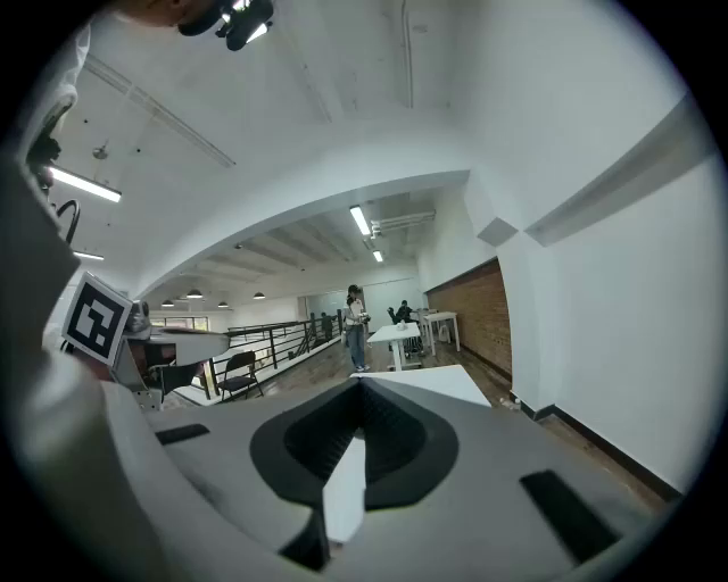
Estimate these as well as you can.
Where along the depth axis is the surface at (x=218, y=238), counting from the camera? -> around 1.5 metres
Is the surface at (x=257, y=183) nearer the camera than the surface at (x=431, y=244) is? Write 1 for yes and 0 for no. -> 1
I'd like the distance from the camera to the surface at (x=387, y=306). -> around 4.4 metres
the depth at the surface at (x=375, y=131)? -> around 1.2 metres
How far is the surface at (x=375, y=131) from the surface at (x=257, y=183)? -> around 1.2 metres
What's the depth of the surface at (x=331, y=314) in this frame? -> around 4.1 metres
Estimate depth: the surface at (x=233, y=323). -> around 3.7 metres
